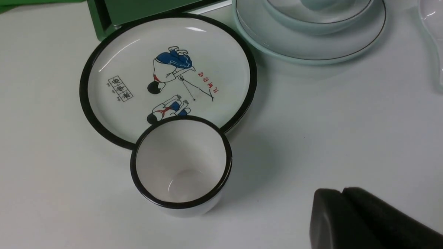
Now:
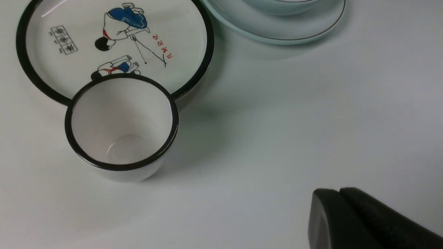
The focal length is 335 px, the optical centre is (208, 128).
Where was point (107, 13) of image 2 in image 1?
[156, 59]
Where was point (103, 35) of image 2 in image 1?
[154, 79]
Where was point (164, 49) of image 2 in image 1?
[210, 84]
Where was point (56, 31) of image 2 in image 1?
[112, 81]
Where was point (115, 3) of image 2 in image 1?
[161, 48]
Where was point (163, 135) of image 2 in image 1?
[219, 170]
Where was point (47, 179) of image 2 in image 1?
[117, 219]
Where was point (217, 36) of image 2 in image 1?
[259, 65]
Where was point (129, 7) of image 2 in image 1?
[175, 50]
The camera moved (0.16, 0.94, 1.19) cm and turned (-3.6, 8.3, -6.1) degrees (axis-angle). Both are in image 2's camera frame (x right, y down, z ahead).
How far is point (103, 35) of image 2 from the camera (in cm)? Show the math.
Same point in image 1: (154, 79)
Lens distortion: small
With the camera's turn undone = (154, 79) rotated by (3.6, -8.3, 6.1) degrees = (109, 47)
Parallax in y = 47 - 35 = 12 px
Pixels from centre = 47 - 128 = -81 px
Depth = (focal length * move down - pixels from centre * move ahead) / parallax = (335 * 0.94 - (-81) * 1.19) / 12 = (314.9 - (-96.39)) / 12 = 411.29 / 12 = 34.3 cm
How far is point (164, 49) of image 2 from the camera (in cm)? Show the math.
Same point in image 1: (210, 84)
Lens distortion: small
With the camera's turn undone = (210, 84) rotated by (3.6, -8.3, 6.1) degrees = (167, 60)
Parallax in y = 60 - 49 = 11 px
Pixels from centre = 60 - 128 = -68 px
Depth = (focal length * move down - pixels from centre * move ahead) / parallax = (335 * 0.94 - (-68) * 1.19) / 11 = (314.9 - (-80.92)) / 11 = 395.82 / 11 = 36.0 cm
